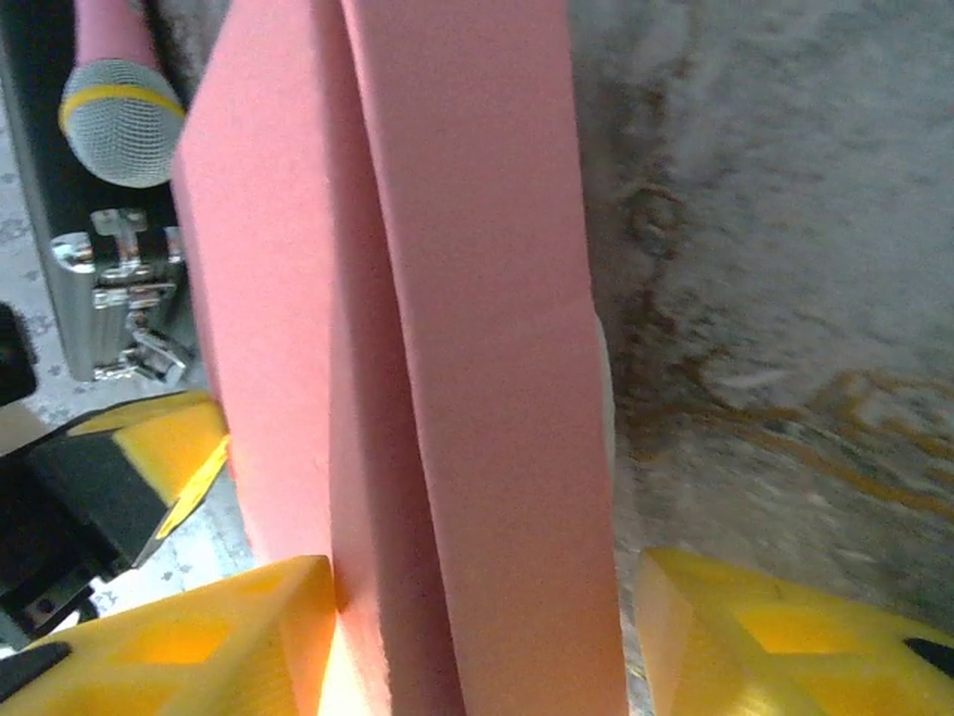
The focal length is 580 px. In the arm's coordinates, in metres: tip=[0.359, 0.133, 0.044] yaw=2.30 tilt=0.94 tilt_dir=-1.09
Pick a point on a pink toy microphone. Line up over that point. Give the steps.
Pink toy microphone: at (121, 111)
Going straight down, the gripper lands at: (485, 579)
Error right in the image ~ -0.247 m
Error up in the image ~ 0.105 m
Image right, in the arm's axes = (cos(yaw), sin(yaw)) = (cos(2.30), sin(2.30)) = (-0.666, 0.746)
Image up, in the arm's axes = (-sin(yaw), cos(yaw)) = (-0.746, -0.666)
Move = error right * image right + error up * image up = -0.247 * (-0.666, 0.746) + 0.105 * (-0.746, -0.666) = (0.086, -0.254) m
New position = tip + move = (0.359, 0.133) + (0.086, -0.254) = (0.445, -0.121) m
Distance to move = sqrt(0.086**2 + (-0.254)**2) = 0.268 m
Lined up to begin with (within 0.02 m)? 0.268 >= 0.02, so no
